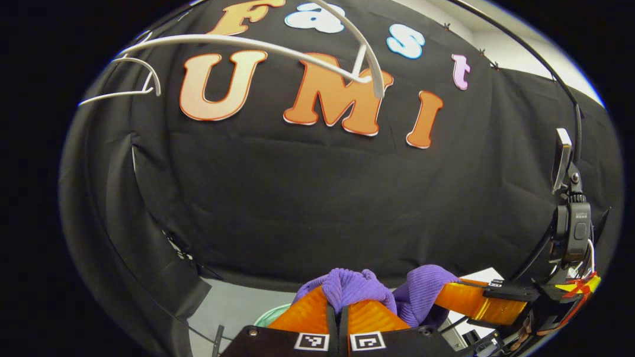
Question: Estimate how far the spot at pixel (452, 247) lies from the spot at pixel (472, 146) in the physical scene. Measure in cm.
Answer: 71.9 centimetres

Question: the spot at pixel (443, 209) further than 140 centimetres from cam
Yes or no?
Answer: No

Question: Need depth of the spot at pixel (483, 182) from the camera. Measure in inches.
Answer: 28.2 inches

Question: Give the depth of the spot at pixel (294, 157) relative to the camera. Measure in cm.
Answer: 66.5 centimetres

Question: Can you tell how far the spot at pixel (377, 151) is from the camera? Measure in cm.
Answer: 68.6 centimetres

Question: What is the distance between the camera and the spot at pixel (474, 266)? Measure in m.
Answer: 0.951 metres

